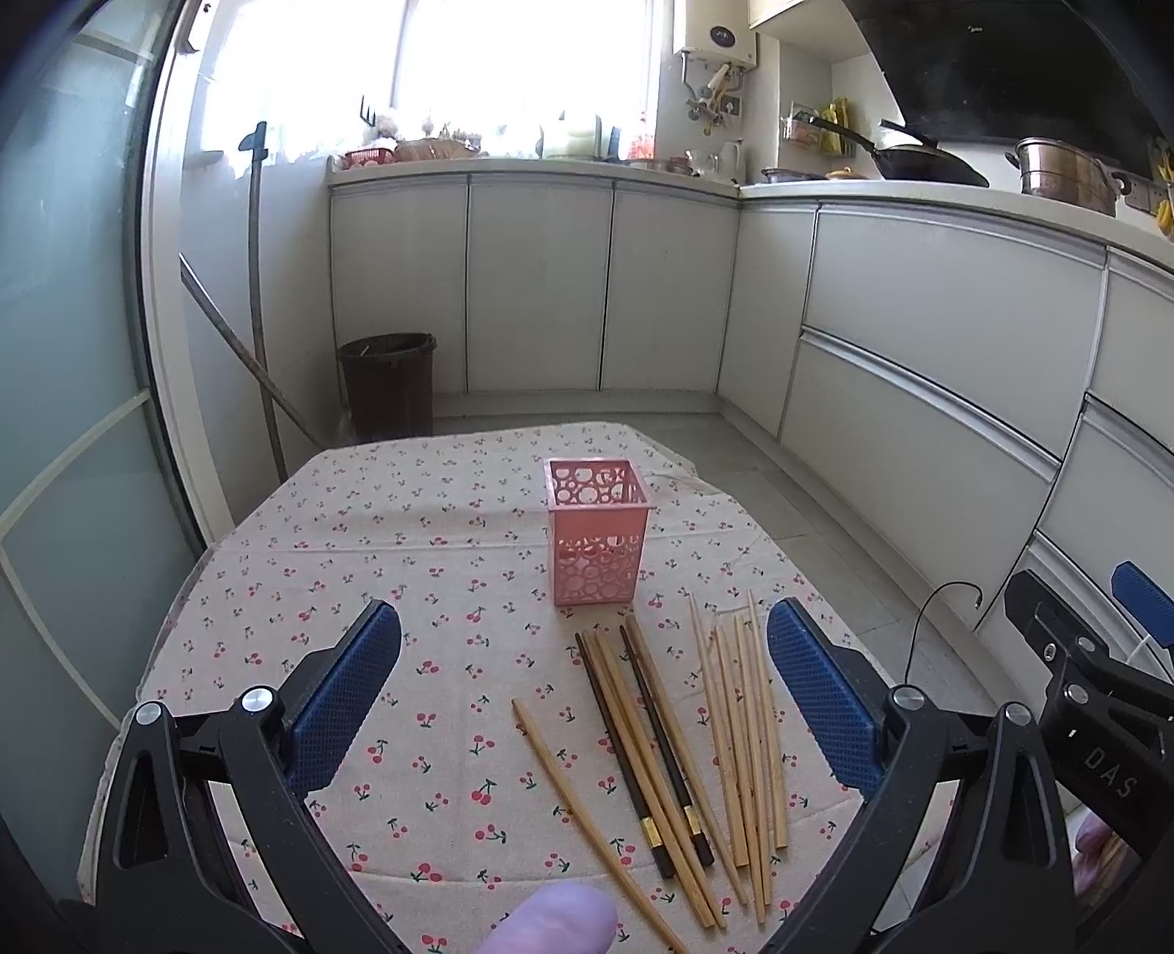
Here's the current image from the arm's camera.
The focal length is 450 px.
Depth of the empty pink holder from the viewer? Approximately 33.2 centimetres.
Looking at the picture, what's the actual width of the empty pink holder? Approximately 7.2 centimetres.
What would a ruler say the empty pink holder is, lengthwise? Approximately 12.4 centimetres.
